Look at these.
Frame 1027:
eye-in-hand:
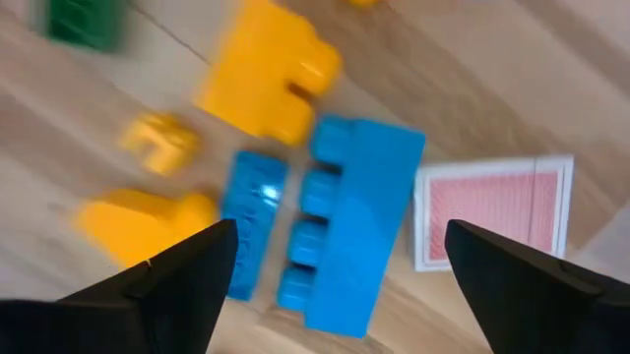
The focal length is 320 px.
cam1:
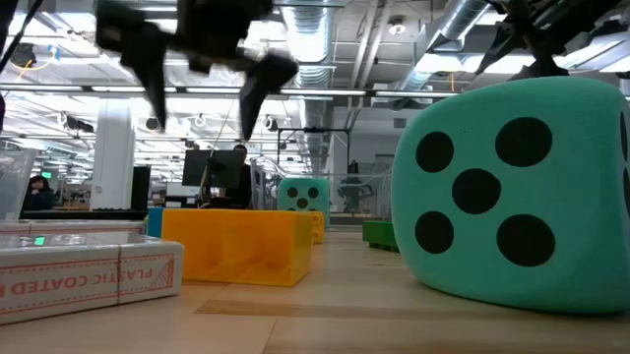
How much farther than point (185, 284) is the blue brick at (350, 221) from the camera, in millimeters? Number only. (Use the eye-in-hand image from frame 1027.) 110
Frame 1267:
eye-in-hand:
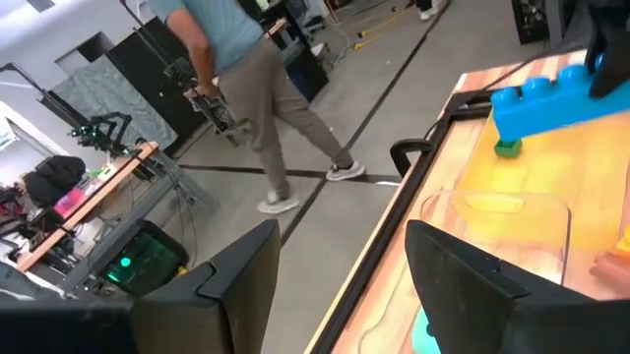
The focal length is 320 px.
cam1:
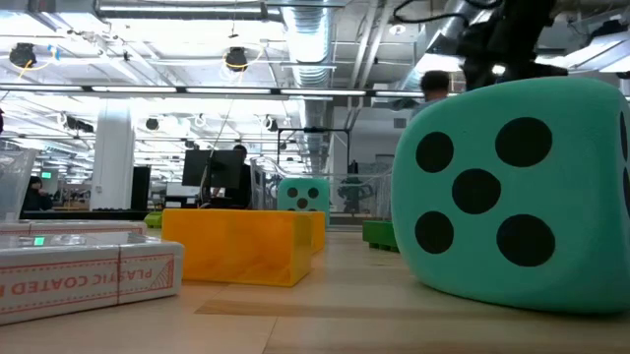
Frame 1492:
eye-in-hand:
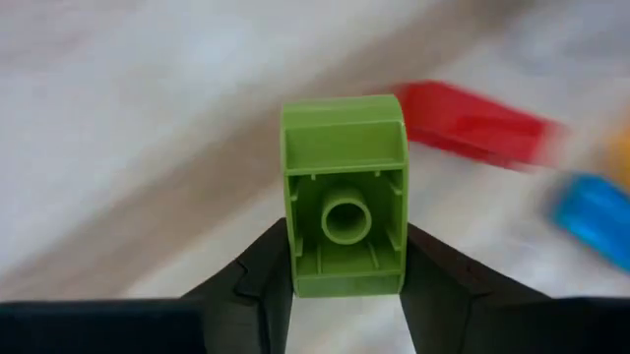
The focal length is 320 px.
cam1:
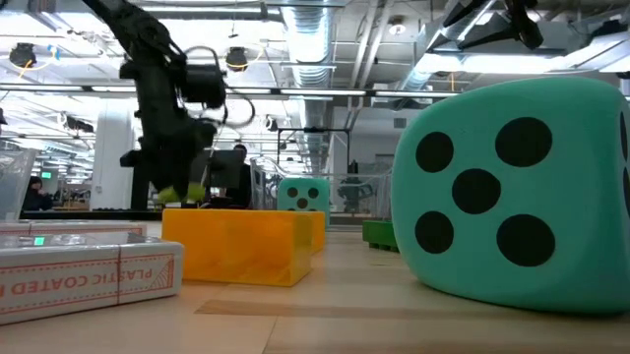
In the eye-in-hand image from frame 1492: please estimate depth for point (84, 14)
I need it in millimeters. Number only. 116
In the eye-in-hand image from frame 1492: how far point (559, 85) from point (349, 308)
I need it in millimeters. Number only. 164
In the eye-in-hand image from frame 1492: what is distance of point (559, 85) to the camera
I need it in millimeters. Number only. 169
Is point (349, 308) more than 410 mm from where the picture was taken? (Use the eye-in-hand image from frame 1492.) Nope
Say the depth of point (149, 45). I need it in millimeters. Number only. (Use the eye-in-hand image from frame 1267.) 4497
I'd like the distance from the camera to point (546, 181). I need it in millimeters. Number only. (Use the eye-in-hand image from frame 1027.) 191
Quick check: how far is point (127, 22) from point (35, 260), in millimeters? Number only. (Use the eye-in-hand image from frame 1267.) 3784
